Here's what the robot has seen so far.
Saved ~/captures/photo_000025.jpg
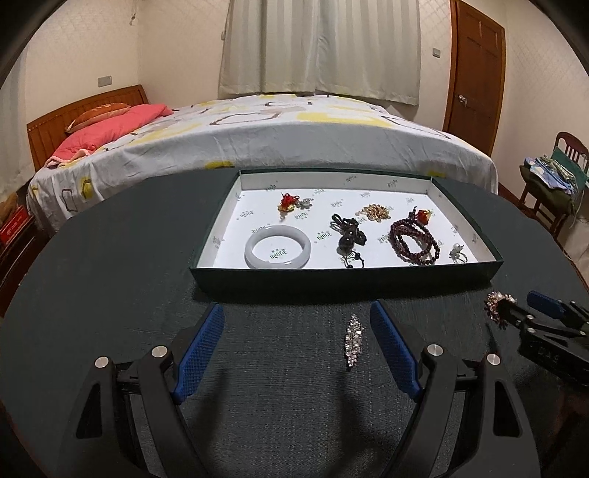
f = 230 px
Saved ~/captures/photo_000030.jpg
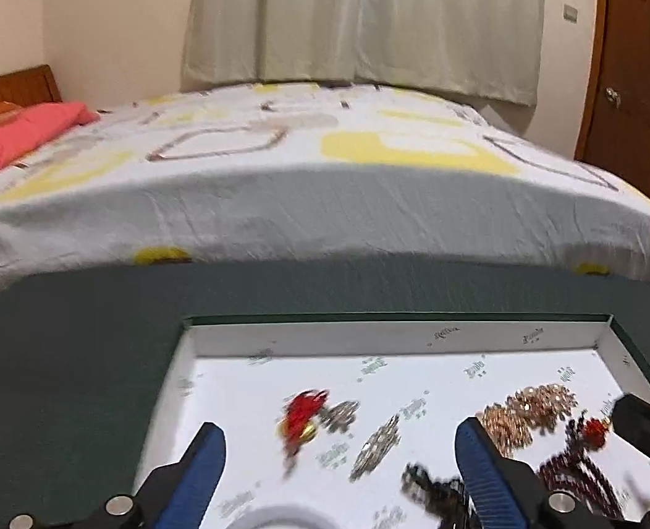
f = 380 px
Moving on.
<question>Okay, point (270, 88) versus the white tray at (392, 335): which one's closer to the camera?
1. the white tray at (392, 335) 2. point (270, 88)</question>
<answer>1</answer>
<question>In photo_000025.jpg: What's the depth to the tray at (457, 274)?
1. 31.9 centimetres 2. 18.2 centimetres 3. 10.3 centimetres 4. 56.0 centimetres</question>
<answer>2</answer>
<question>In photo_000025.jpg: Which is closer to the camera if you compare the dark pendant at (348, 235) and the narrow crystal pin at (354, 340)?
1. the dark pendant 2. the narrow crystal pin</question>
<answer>2</answer>
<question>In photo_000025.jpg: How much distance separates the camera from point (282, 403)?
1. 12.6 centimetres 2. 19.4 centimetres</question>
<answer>1</answer>
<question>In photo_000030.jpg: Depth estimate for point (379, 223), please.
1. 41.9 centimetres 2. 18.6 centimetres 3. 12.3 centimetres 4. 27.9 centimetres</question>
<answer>1</answer>
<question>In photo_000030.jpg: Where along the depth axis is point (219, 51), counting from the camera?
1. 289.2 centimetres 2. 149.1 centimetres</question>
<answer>2</answer>
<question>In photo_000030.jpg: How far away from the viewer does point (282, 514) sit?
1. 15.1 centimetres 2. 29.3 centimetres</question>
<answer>1</answer>
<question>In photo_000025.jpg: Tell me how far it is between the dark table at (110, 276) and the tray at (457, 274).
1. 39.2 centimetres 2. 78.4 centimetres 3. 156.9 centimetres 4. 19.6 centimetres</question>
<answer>1</answer>
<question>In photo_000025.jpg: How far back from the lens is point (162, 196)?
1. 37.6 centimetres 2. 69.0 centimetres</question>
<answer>1</answer>
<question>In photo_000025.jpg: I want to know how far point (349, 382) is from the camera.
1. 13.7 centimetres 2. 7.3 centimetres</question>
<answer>1</answer>
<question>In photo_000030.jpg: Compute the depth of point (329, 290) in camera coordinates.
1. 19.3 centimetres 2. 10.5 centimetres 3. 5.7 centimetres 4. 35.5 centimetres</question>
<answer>4</answer>
